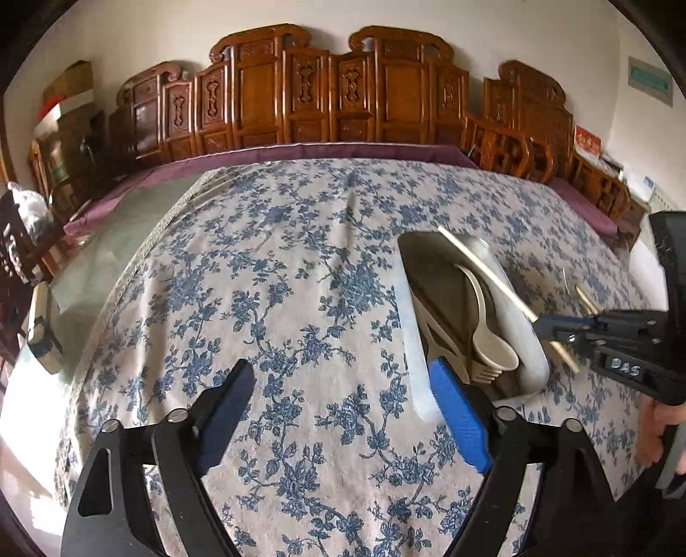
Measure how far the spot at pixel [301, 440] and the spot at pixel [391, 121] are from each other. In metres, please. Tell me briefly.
Looks like 1.303 meters.

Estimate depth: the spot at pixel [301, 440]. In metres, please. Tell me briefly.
Around 0.191 meters.

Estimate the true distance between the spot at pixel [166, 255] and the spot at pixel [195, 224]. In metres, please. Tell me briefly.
Somewhere around 0.086 meters.

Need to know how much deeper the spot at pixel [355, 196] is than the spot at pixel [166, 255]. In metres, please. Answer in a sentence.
The spot at pixel [355, 196] sits 0.113 meters further back.

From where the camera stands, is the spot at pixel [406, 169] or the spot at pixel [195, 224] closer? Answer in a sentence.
The spot at pixel [195, 224] is nearer the lens.

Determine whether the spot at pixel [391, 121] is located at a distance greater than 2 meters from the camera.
nope

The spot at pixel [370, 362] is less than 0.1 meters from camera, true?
nope

